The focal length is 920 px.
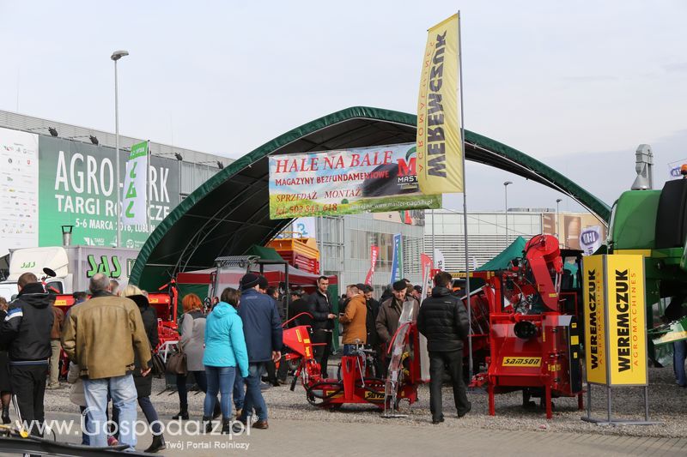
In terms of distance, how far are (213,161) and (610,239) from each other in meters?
43.8

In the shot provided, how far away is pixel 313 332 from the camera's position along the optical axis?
1755 centimetres

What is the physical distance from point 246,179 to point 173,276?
373cm

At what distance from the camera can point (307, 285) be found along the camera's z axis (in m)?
24.1

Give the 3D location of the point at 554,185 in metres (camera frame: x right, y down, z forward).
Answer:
(4.87, -0.99, 21.14)

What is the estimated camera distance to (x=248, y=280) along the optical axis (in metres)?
11.2

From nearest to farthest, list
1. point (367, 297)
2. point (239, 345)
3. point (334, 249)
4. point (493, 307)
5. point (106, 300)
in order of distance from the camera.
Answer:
point (106, 300) → point (239, 345) → point (493, 307) → point (367, 297) → point (334, 249)

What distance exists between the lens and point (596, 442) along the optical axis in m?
9.92

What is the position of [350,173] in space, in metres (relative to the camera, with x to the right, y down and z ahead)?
(0.17, -1.27, 21.14)

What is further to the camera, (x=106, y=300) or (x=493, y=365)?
(x=493, y=365)

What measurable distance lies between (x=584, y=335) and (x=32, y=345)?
701 centimetres

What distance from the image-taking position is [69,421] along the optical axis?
12.0 meters

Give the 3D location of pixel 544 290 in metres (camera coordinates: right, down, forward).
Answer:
(2.66, 0.82, 12.16)

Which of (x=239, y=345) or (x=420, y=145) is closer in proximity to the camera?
(x=239, y=345)

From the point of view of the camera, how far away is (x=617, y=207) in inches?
545

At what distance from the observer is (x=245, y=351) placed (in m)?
10.4

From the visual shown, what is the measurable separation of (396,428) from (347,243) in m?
55.7

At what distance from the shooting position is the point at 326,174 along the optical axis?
21328mm

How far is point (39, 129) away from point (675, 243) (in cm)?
3626

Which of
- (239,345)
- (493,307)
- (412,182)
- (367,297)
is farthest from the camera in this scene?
(412,182)

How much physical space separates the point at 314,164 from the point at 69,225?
25.5 metres

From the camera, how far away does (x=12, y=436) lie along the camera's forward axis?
6.96 m

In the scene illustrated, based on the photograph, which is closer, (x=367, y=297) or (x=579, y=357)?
(x=579, y=357)
